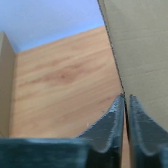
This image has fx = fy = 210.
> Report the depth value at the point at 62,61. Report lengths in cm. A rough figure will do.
50cm
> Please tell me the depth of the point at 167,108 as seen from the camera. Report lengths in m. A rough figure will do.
0.19m
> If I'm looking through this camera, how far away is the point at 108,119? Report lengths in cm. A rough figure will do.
10cm
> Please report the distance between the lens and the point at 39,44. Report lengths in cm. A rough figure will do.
59cm
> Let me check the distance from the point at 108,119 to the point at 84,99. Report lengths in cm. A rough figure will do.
30cm
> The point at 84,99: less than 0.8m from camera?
yes
